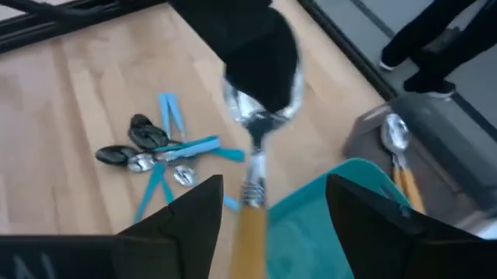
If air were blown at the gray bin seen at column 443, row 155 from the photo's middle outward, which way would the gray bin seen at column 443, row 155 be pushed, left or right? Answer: right
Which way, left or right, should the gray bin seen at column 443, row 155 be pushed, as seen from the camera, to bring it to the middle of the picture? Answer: left
